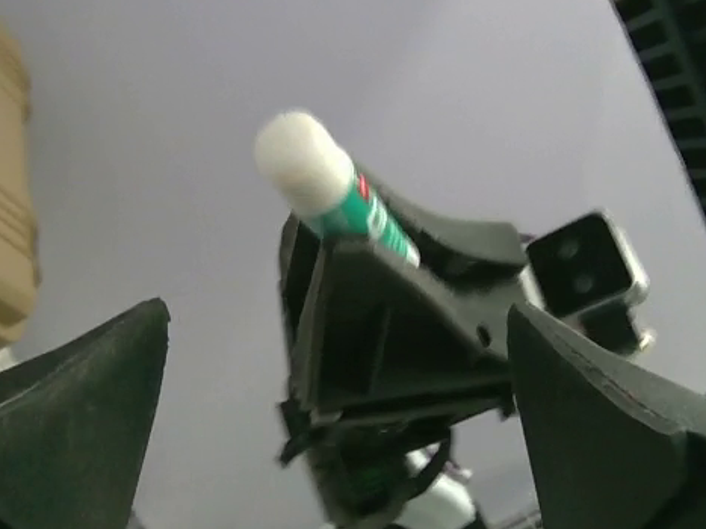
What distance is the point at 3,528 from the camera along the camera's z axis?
0.269ft

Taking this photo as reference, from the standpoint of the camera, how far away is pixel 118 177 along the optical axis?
0.807m

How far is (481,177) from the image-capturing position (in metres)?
0.814

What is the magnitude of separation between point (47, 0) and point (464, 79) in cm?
56.8

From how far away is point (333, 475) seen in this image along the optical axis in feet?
1.102

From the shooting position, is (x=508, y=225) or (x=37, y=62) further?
(x=37, y=62)

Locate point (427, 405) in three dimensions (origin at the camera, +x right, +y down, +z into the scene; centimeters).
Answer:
(2.9, 5.5, 23.3)

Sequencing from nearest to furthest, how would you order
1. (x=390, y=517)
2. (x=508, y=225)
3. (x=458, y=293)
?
1. (x=458, y=293)
2. (x=508, y=225)
3. (x=390, y=517)

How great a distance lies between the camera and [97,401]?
0.358ft

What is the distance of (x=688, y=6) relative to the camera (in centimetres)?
226.6

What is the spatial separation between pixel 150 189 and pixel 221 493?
450mm

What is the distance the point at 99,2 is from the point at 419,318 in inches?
30.64

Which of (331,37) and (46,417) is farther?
(331,37)

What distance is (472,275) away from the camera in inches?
9.55

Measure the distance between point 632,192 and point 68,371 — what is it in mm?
847

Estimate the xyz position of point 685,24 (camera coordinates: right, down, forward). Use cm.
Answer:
(135.0, -97.1, 231.6)

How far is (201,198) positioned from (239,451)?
14.46 inches

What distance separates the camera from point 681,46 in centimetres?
233.7

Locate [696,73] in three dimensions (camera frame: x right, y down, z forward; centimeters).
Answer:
(140.5, -78.2, 234.6)

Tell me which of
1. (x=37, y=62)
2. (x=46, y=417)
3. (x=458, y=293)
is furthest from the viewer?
(x=37, y=62)

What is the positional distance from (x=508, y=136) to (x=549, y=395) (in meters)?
0.740

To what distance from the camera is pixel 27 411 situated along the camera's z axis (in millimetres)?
87

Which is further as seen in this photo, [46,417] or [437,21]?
[437,21]
